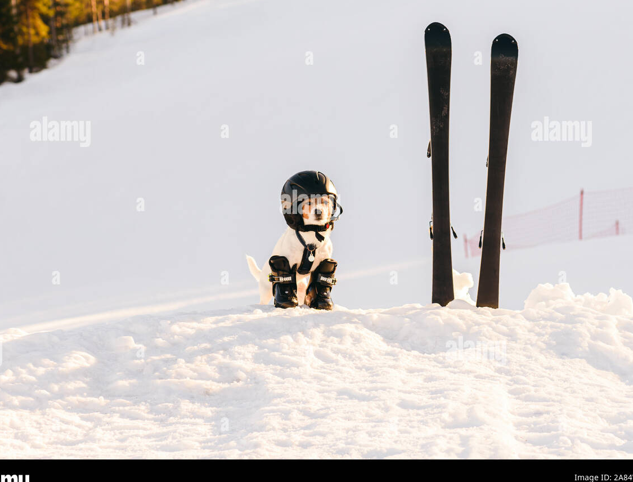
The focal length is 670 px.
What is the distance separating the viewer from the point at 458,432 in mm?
3405

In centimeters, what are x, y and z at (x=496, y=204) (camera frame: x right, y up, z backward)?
(148, 30, -556)

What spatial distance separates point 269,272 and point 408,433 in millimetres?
2643

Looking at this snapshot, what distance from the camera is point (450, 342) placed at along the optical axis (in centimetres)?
487

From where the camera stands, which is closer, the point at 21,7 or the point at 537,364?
the point at 537,364

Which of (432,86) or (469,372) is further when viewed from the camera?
(432,86)

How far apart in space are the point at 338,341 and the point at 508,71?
99.6 inches

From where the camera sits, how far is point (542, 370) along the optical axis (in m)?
4.41

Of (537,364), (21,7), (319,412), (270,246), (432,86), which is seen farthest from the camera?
(21,7)

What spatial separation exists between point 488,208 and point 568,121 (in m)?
11.9

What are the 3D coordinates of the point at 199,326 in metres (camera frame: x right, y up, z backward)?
(-0.86, -0.63, -4.97)

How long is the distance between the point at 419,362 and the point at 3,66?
2922 centimetres

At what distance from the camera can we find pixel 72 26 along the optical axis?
43.6 meters

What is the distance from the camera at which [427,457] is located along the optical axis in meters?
3.11

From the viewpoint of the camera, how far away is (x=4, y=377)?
415 centimetres

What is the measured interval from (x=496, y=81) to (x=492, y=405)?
9.08 ft

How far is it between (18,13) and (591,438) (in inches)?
1259

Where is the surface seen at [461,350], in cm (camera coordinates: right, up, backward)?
(102, -77, -477)

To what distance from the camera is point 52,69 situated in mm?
30003

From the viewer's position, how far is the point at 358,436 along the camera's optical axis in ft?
11.2

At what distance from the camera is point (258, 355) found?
4.52 m
